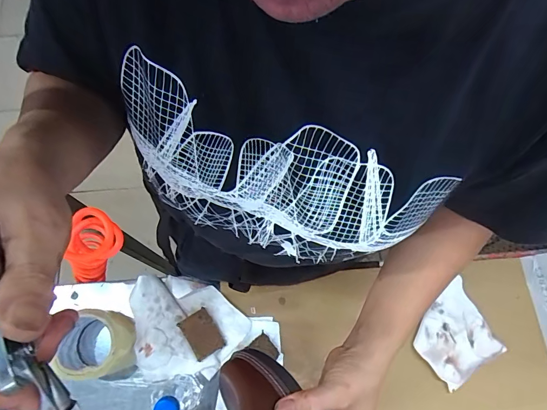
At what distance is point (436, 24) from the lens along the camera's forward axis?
0.189 meters

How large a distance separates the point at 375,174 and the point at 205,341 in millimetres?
413

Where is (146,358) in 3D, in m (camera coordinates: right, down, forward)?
(-0.197, 0.239, 0.543)

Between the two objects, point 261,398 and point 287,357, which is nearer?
point 261,398

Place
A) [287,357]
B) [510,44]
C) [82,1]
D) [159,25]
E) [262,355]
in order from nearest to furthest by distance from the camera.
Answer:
[510,44] → [159,25] → [82,1] → [262,355] → [287,357]

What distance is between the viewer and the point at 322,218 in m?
0.271

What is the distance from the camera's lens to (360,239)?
0.925ft

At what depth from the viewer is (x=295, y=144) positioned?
0.236m

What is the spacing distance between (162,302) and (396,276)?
0.358 m

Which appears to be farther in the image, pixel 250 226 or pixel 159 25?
pixel 250 226

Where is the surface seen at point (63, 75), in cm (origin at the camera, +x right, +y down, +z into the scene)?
(-17.2, -10.6, 29.3)

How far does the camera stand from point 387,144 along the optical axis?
0.776ft

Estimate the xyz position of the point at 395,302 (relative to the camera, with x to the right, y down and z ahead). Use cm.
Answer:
(12.3, 9.8, 37.2)

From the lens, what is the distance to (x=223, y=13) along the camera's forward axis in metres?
0.205

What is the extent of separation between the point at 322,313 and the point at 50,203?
463mm

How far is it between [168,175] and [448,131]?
19.5cm

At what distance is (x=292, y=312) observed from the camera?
1.883 ft

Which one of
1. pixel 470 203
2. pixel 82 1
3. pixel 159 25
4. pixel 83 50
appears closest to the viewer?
pixel 159 25

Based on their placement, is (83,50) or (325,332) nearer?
(83,50)

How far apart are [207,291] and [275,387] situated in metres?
0.282

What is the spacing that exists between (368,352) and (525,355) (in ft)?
1.273

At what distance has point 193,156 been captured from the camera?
0.862ft

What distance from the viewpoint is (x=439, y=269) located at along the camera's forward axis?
0.380m
